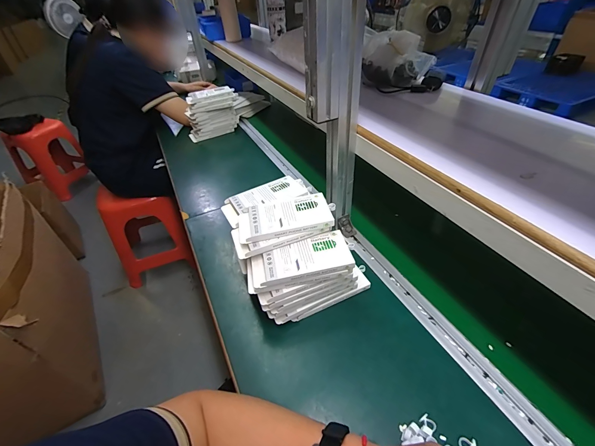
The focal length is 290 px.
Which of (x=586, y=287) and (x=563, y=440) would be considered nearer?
(x=586, y=287)

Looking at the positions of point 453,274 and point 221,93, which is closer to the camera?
point 453,274

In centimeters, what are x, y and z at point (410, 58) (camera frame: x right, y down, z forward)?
(25.3, -36.8, 64.2)

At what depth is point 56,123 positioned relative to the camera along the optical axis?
1.79 meters

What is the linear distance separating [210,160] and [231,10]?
1.777ft

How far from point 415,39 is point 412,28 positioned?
46.88 inches

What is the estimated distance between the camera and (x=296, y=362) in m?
0.43

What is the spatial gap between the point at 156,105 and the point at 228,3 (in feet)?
1.46

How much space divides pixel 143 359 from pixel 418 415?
110.9 centimetres

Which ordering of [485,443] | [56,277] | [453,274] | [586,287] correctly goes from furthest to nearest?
[56,277] → [453,274] → [485,443] → [586,287]

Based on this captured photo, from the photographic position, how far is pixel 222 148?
3.458 ft

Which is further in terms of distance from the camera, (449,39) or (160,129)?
(449,39)

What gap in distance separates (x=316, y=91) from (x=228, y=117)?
65.8cm

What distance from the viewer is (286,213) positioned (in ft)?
1.55

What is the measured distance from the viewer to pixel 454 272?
690mm

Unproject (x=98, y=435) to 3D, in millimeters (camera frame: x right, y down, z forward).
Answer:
(-160, 172, 232)

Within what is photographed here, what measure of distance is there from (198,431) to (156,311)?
1.05 m

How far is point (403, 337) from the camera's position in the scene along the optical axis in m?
0.45

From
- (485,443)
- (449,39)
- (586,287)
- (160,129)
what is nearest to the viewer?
(586,287)

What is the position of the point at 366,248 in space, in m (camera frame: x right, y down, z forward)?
(0.143, 0.054, 0.600)

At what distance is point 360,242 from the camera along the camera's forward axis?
611 millimetres

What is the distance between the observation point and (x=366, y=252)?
590 millimetres

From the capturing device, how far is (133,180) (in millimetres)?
1180
